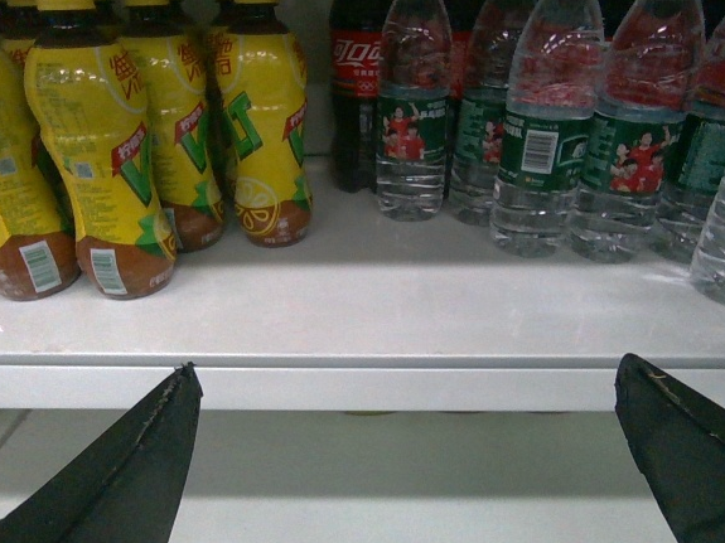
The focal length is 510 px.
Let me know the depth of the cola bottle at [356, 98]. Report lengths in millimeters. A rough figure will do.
around 482 millimetres
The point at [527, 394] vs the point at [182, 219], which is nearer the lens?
the point at [527, 394]
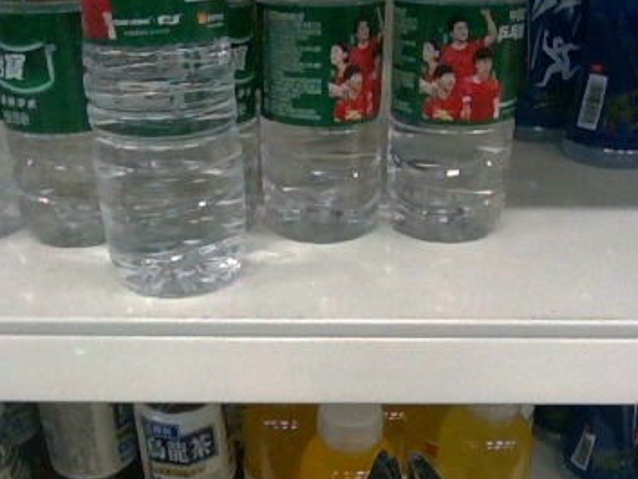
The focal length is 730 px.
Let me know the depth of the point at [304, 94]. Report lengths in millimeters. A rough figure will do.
around 348 millimetres
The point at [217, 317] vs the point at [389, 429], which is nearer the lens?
the point at [217, 317]
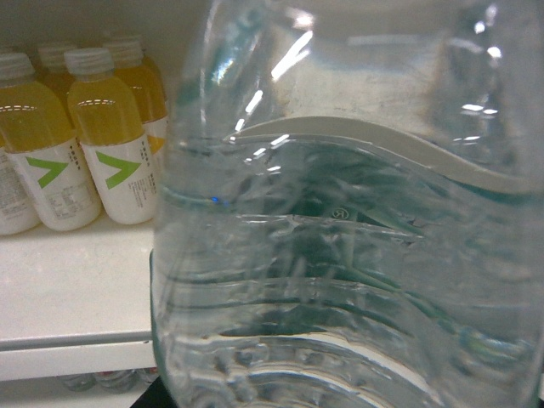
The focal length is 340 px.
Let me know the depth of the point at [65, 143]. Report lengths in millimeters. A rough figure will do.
around 347 millimetres
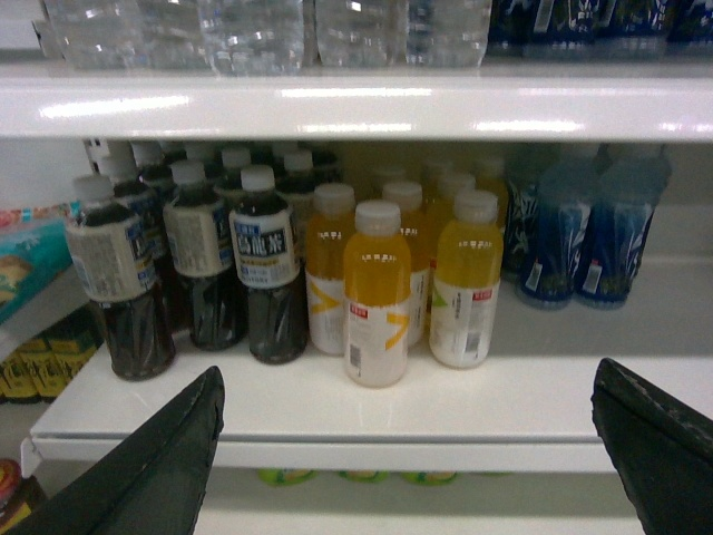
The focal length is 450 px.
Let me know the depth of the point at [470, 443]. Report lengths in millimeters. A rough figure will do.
around 408 millimetres
